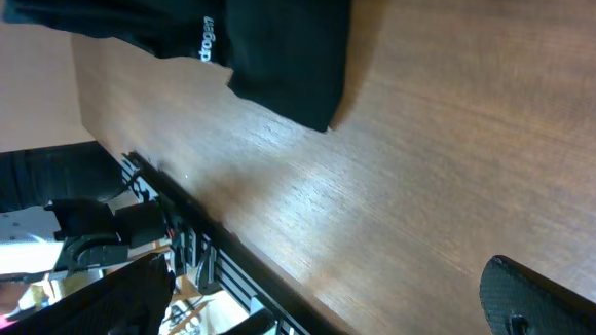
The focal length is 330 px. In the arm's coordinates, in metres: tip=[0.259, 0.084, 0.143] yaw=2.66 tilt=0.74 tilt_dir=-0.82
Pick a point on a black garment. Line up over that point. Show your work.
Black garment: at (254, 17)
Going straight down, the gripper lands at: (487, 167)
Error right in the image ≈ -0.180 m
Error up in the image ≈ 0.105 m
Image right, in the arm's axes = (cos(yaw), sin(yaw)) = (cos(2.66), sin(2.66)) = (-0.886, 0.463)
Image up, in the arm's axes = (-sin(yaw), cos(yaw)) = (-0.463, -0.886)
Move = error right × image right + error up × image up = -0.180 × (-0.886, 0.463) + 0.105 × (-0.463, -0.886) = (0.111, -0.176) m
Goal = tip + move = (0.259, 0.084) + (0.111, -0.176) = (0.370, -0.092) m
Length of the move = √(0.111² + (-0.176)²) = 0.208 m
Lined up before the move (within 0.02 m)? 0.208 ≥ 0.02, so no
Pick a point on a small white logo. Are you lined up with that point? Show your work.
Small white logo: at (209, 23)
Going straight down, the gripper lands at: (487, 167)
Error right in the image ≈ -0.247 m
Error up in the image ≈ 0.108 m
Image right, in the arm's axes = (cos(yaw), sin(yaw)) = (cos(2.66), sin(2.66)) = (-0.886, 0.463)
Image up, in the arm's axes = (-sin(yaw), cos(yaw)) = (-0.463, -0.886)
Move = error right × image right + error up × image up = -0.247 × (-0.886, 0.463) + 0.108 × (-0.463, -0.886) = (0.169, -0.210) m
Goal = tip + move = (0.259, 0.084) + (0.169, -0.210) = (0.428, -0.126) m
Length of the move = √(0.169² + (-0.210)²) = 0.270 m
Lined up (within 0.02 m)? 0.270 ≥ 0.02, so no
